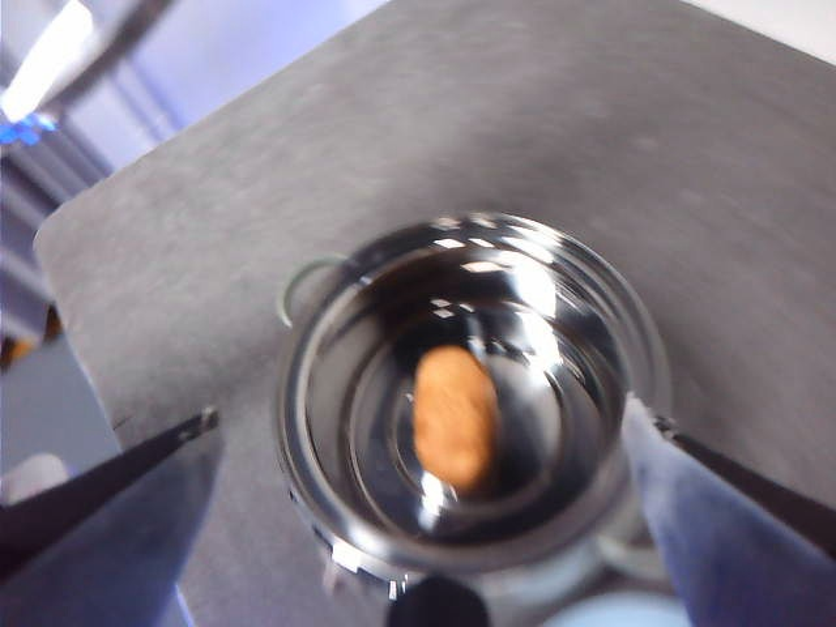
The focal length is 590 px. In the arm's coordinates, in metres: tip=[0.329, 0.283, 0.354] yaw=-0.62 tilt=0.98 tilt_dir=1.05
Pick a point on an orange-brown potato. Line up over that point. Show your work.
Orange-brown potato: pixel (453, 417)
Where the gripper would land: (483, 593)
Error right in the picture: about -0.014 m
Error up in the picture: about 0.103 m
Picture right, in the arm's axes = (cos(yaw), sin(yaw)) = (cos(-0.62), sin(-0.62)) = (0.814, -0.581)
Picture up, in the arm's axes = (-sin(yaw), cos(yaw)) = (0.581, 0.814)
Move = error right * picture right + error up * picture up = -0.014 * (0.814, -0.581) + 0.103 * (0.581, 0.814) = (0.048, 0.092) m
New position = tip + move = (0.329, 0.283) + (0.048, 0.092) = (0.377, 0.375) m
Length of the move = sqrt(0.048^2 + 0.092^2) = 0.104 m
Lined up before the move (within 0.02 m)? 0.104 >= 0.02, so no
